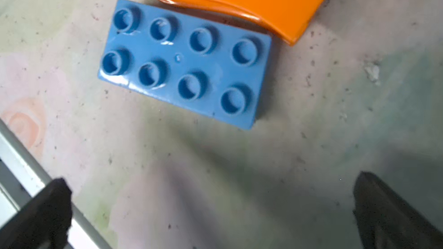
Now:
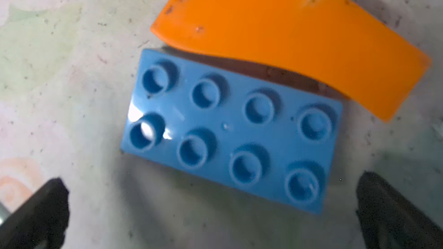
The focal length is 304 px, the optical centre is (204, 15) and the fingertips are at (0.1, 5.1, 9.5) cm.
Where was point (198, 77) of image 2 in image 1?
[156, 16]
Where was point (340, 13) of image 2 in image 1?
out of view
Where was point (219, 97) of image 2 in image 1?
[171, 32]
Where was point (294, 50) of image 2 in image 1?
out of view
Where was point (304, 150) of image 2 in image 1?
[235, 74]
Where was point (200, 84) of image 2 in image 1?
[156, 21]
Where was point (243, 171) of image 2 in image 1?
[187, 91]
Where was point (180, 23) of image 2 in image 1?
out of view
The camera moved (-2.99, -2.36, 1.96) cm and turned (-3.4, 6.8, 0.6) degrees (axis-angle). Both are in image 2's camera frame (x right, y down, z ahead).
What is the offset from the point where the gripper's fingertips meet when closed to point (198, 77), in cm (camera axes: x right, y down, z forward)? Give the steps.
In image 1: (156, 16)
Lens distortion: small
Without the rotation = (156, 16) rotated by (3.4, -6.8, -0.6) degrees = (118, -2)
Parallax in x = 118 - 198 = -80 px
Pixels from centre = 118 - 204 = -86 px
Depth = (focal length * move right - pixels from centre * move ahead) / parallax = (304 * (-2.99) - (-86) * 1.96) / (-80) = (-908.96 - (-168.56)) / (-80) = -740.4 / (-80) = 9.3 cm
Right of the camera = (x - centre x) * depth / focal length = (198 - 204) * 9.3 / 304 = -0.2 cm
Down from the camera = (y - centre y) * depth / focal length = (77 - 15) * 9.3 / 304 = 1.9 cm
From the fingertips = (right, down, depth) - fingertips = (-0.2, 1.9, 9.3) - (0.1, 5.1, 9.5) = (-0.3, -3.2, -0.2) cm
If I closed now, would that point be between the fingertips? no
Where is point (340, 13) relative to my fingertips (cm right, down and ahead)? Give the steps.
In image 1: out of view, so can't triangulate
Depth by eye ~ 7.9 cm
Right of the camera = (x - centre x) * depth / focal length = (340 - 204) * 7.9 / 304 = 3.5 cm
Down from the camera = (y - centre y) * depth / focal length = (13 - 15) * 7.9 / 304 = -0.1 cm
From the fingertips = (right, down, depth) - fingertips = (3.5, -0.1, 7.9) - (0.1, 5.1, 9.5) = (3.4, -5.2, -1.6) cm
If I closed now, would that point be between the fingertips? no
